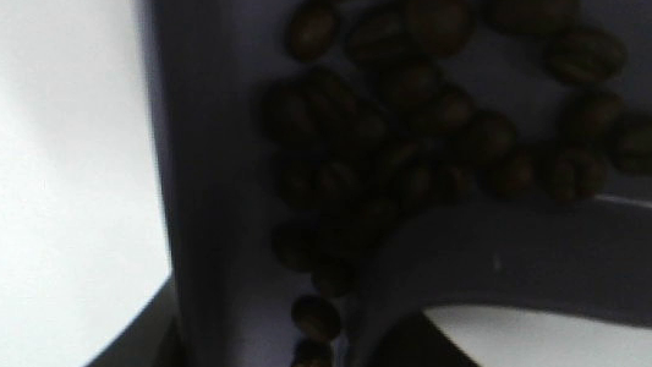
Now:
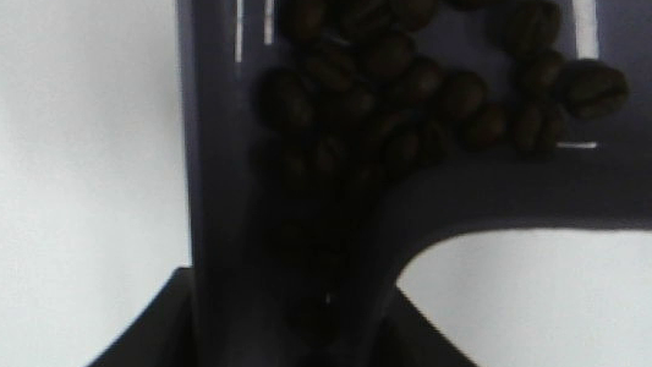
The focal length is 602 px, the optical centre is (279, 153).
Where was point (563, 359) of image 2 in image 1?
out of view
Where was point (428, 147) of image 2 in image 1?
moved
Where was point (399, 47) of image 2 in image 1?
moved
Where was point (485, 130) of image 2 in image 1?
moved
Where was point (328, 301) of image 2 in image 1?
moved
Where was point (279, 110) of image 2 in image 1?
moved
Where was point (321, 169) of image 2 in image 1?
moved
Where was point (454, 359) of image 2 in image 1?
on the gripper
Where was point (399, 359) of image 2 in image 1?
on the gripper
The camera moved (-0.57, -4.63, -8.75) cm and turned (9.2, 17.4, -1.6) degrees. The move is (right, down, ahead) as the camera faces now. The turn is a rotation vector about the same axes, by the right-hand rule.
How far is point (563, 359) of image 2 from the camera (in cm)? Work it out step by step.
In image 1: out of view, so can't triangulate
Depth ≈ 19.4 cm
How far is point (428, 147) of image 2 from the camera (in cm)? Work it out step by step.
In image 1: it moved, so can't triangulate
Depth ≈ 11.1 cm
